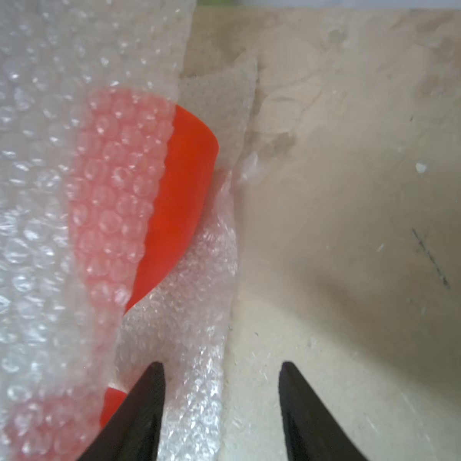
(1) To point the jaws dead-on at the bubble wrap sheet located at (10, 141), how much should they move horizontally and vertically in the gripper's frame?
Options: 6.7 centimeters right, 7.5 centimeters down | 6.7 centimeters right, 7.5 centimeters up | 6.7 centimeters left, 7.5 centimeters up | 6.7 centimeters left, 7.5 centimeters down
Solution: 6.7 centimeters left, 7.5 centimeters up
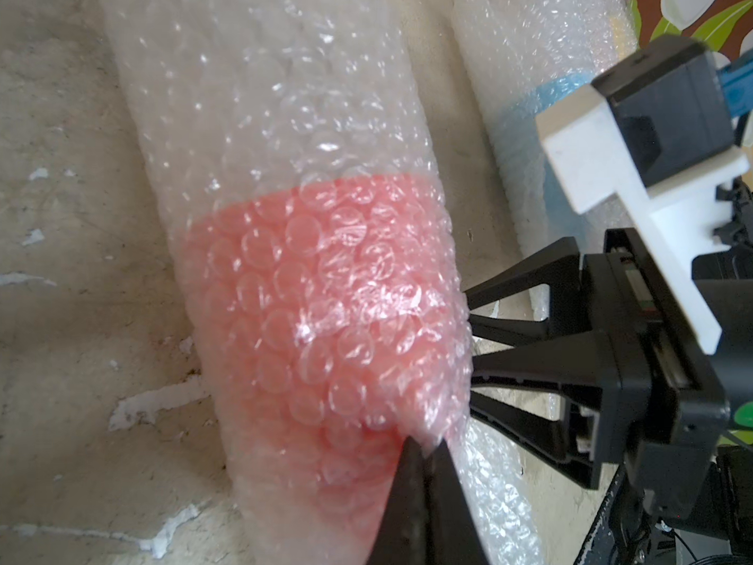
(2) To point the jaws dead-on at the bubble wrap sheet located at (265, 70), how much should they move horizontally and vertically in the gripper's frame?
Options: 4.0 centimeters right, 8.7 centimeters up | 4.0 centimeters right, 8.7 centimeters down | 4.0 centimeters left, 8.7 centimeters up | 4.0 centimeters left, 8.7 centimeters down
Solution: 4.0 centimeters left, 8.7 centimeters up
